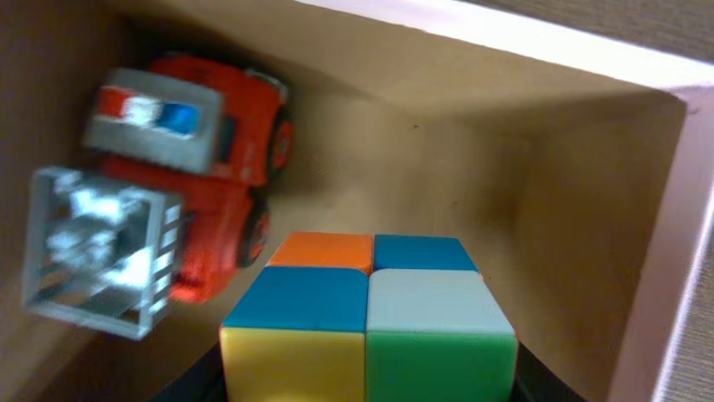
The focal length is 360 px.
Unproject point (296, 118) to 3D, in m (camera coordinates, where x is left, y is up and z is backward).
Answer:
(0.029, 0.041, -0.183)

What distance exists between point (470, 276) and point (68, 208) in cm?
11.6

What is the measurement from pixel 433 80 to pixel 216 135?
0.078 m

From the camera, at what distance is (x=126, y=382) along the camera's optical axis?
0.186 metres

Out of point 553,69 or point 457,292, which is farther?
point 553,69

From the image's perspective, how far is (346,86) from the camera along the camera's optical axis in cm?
16.3

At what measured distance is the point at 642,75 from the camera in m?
0.088

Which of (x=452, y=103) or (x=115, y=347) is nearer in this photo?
(x=452, y=103)

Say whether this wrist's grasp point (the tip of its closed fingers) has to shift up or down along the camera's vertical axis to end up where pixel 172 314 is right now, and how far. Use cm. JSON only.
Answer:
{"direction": "down", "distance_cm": 2.4}

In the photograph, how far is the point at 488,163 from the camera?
18.2 centimetres

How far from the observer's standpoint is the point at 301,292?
0.075 metres

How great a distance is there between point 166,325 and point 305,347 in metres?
0.156

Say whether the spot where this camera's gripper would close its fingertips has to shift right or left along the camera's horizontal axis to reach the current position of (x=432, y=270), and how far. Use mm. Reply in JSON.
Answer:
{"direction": "right", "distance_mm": 19}

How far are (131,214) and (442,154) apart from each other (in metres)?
0.137

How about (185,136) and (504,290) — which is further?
(504,290)

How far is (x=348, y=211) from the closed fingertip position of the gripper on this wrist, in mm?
94

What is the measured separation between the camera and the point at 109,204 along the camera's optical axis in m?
0.106

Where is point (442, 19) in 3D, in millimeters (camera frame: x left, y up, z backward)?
(-21, 43, -87)

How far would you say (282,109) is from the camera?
162 mm

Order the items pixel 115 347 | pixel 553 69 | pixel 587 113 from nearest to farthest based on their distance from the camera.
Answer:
pixel 553 69, pixel 587 113, pixel 115 347

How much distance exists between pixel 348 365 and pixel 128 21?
144 mm

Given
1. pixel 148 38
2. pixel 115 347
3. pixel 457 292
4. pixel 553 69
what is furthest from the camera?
pixel 115 347

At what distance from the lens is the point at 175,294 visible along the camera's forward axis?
0.130 m

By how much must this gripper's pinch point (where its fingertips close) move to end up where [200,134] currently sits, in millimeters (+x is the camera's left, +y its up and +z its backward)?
(49, 56, -20)

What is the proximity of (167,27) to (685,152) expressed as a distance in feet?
0.548

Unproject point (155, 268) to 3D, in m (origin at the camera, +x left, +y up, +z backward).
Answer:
(0.061, -0.021, -0.111)

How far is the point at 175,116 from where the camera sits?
0.372 feet
